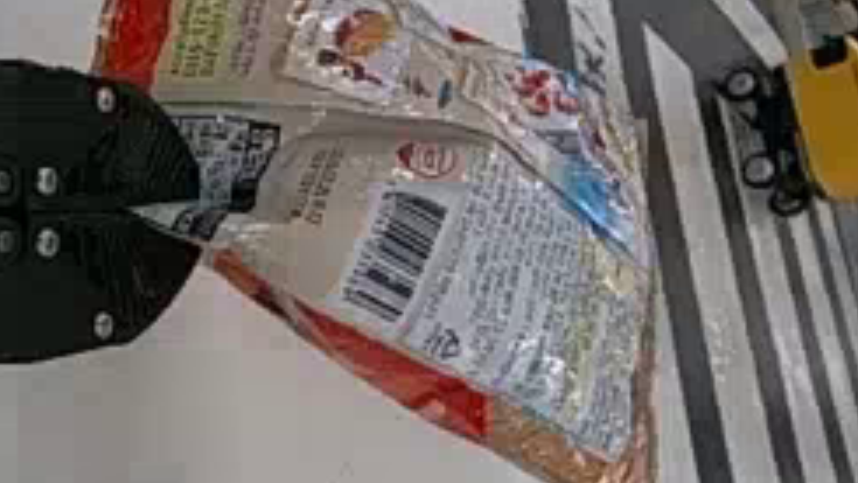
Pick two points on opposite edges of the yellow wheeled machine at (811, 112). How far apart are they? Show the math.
Physical size ≈ 75.2 cm
Edges: (799, 57), (831, 197)
Apparent size = √((831 − 799)² + (197 − 57)²) = 144 px
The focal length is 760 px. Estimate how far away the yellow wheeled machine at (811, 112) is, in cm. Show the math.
Distance from the camera = focal length × physical size ÷ apparent size = 760 × 75.2 ÷ 144 = 396.9 cm
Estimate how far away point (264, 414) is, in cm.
31.5
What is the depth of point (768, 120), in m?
4.086
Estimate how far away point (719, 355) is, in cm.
296.7
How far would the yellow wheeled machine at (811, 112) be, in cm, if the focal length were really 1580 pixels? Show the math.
Distance from the camera = focal length × physical size ÷ apparent size = 1580 × 75.2 ÷ 144 = 825.1 cm
